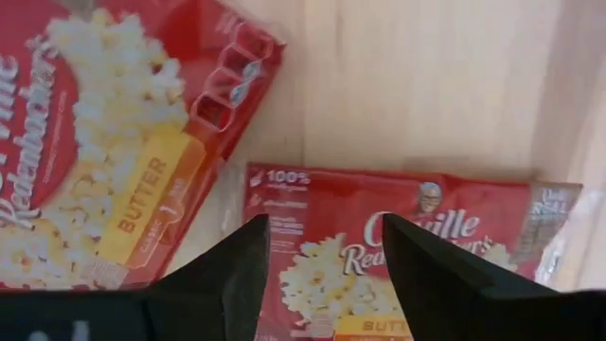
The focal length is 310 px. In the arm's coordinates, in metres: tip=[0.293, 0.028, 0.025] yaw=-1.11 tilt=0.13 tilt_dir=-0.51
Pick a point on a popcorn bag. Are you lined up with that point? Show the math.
Popcorn bag: at (137, 76)
Spot straight below the gripper: (324, 208)
Error right in the image ≈ -0.064 m
Error up in the image ≈ 0.051 m
Image right, in the arm's axes = (cos(yaw), sin(yaw)) = (cos(-1.11), sin(-1.11)) = (0.445, -0.896)
Image up, in the arm's axes = (-sin(yaw), cos(yaw)) = (0.896, 0.445)
Move = error right × image right + error up × image up = -0.064 × (0.445, -0.896) + 0.051 × (0.896, 0.445) = (0.017, 0.080) m
Target = tip + move = (0.293, 0.028) + (0.017, 0.080) = (0.310, 0.108) m
Length of the move = √(0.017² + 0.080²) = 0.082 m
Lined up (within 0.02 m)? 0.082 ≥ 0.02, so no
